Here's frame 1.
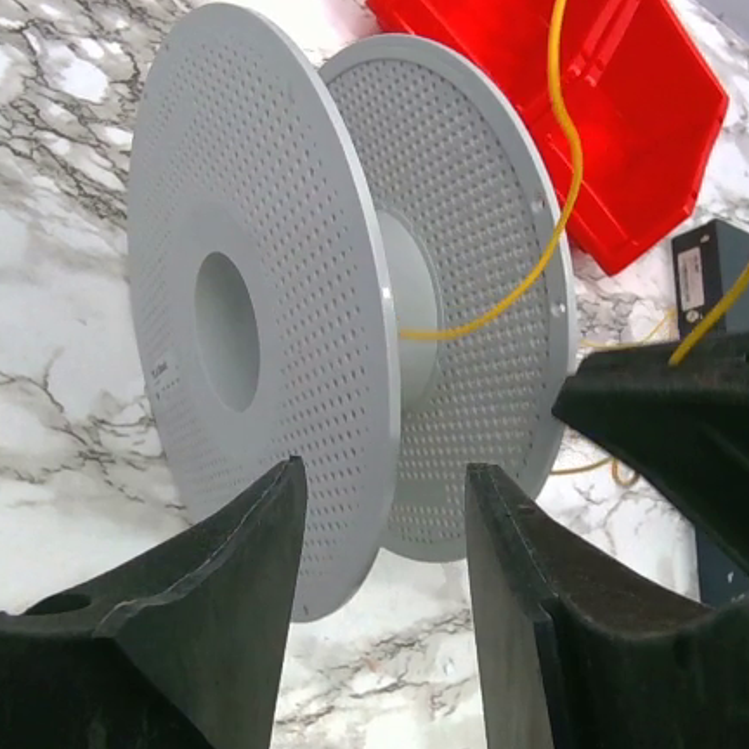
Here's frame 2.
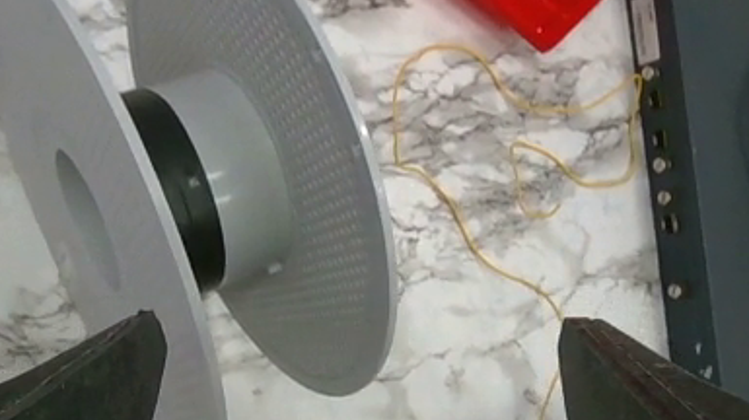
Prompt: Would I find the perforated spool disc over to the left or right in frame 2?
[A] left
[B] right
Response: [A] left

